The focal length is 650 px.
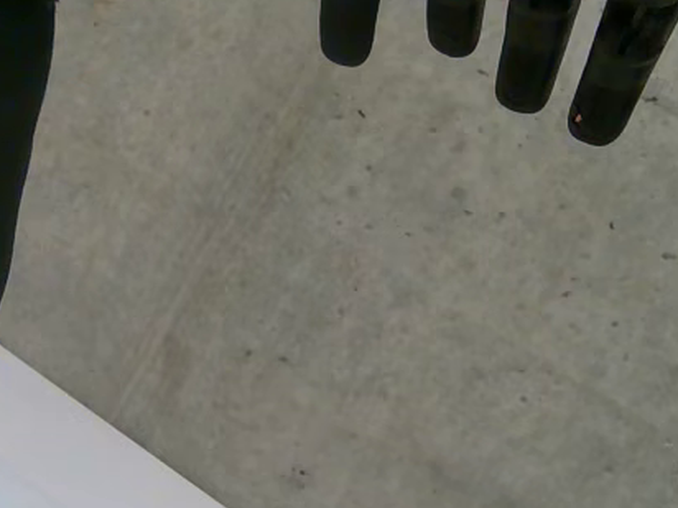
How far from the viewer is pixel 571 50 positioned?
0.629 metres

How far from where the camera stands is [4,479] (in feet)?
1.683

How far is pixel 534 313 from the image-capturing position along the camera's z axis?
0.621m

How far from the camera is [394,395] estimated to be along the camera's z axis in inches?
25.31

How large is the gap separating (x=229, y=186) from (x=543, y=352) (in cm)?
36.0

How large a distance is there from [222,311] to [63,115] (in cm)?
29.6

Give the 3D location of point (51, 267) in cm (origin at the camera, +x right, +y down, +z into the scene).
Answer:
(-32.7, 1.5, 73.1)

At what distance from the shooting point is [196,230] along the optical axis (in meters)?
0.697

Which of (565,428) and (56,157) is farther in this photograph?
(56,157)

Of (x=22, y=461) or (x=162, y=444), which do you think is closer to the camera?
(x=22, y=461)

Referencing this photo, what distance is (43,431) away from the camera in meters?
0.615

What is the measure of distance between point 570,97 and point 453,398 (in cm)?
30.9

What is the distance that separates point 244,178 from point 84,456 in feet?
1.054

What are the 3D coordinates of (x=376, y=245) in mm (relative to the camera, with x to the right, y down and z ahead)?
(37, -8, 656)

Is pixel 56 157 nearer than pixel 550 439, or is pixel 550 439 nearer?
pixel 550 439

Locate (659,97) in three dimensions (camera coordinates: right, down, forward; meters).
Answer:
(0.295, -0.144, 0.608)

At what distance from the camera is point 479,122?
64.2 centimetres

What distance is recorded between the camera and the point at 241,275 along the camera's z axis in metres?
0.683

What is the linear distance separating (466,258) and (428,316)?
0.067 meters

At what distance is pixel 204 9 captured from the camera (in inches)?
27.94

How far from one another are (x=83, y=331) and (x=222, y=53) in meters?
0.343
